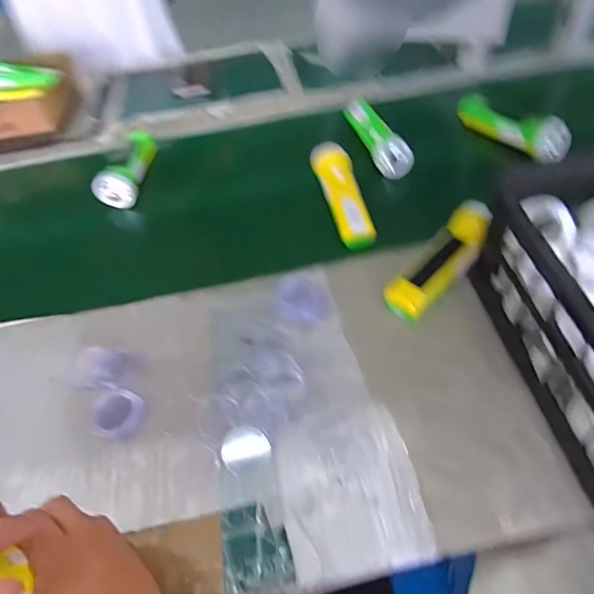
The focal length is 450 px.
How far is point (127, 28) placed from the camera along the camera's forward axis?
962mm

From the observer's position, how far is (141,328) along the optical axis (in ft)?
1.708

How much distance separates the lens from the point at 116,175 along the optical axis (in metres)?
0.676

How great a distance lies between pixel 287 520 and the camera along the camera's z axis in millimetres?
384

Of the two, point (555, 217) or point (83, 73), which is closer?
point (555, 217)

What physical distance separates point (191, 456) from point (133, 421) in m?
0.069

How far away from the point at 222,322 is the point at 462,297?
27.6 centimetres

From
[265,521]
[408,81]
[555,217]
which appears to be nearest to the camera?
[265,521]

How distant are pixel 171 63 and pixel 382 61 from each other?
19.62 inches

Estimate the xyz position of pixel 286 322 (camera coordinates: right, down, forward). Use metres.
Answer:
(-0.012, 0.029, 0.500)

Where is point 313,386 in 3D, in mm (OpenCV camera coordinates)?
(17, 91, 455)

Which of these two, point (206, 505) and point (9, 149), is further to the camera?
point (9, 149)

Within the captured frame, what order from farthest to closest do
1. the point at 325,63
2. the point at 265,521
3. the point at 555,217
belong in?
the point at 325,63 → the point at 555,217 → the point at 265,521

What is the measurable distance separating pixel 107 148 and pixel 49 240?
223mm

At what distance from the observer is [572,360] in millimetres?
374

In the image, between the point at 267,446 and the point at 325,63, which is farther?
the point at 325,63

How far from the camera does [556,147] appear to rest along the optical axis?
65.3 cm

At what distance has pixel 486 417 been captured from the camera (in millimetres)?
413

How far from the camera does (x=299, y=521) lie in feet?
1.255

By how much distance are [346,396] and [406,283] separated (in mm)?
140

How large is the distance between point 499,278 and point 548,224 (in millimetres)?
72

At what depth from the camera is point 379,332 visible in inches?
19.13

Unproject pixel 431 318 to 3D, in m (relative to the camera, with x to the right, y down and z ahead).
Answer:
(0.147, 0.023, 0.489)
